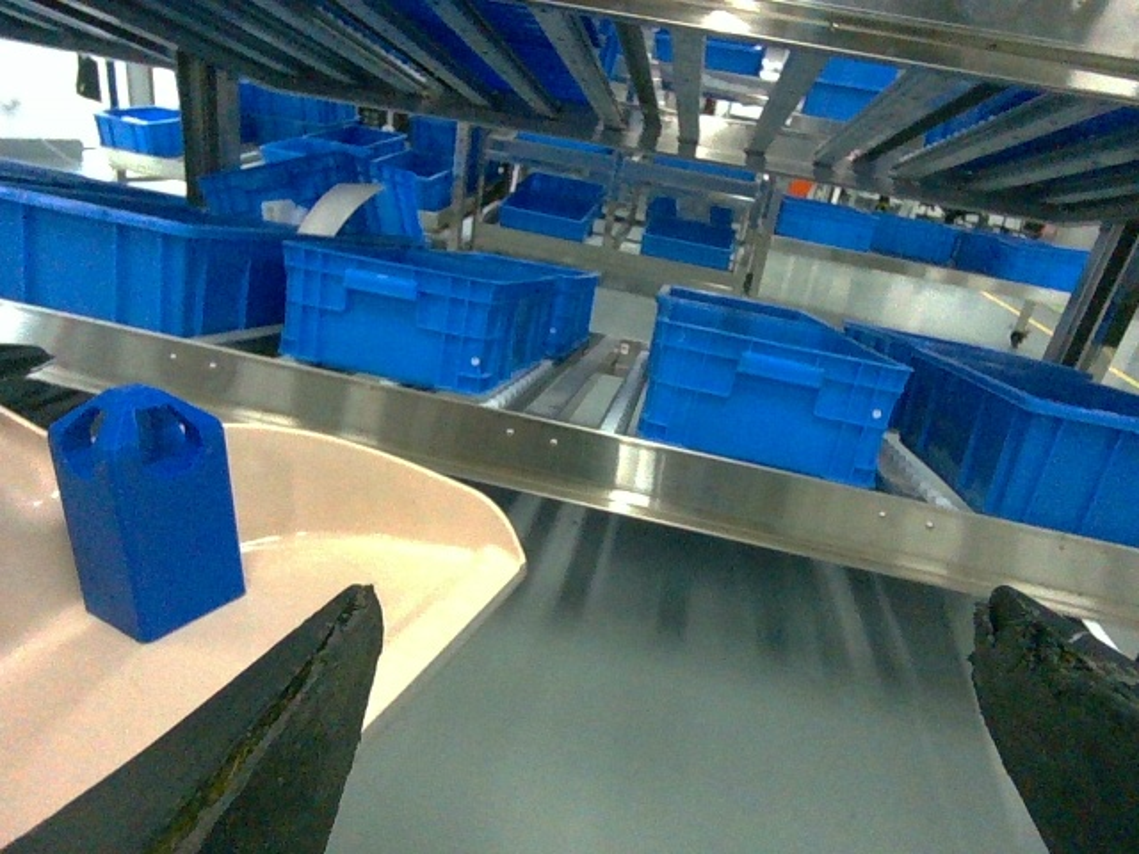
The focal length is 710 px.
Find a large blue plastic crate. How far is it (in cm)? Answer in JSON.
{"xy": [757, 383], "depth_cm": 87.1}
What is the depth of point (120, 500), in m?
0.244
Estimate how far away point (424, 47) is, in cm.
116.9
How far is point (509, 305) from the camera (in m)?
1.034
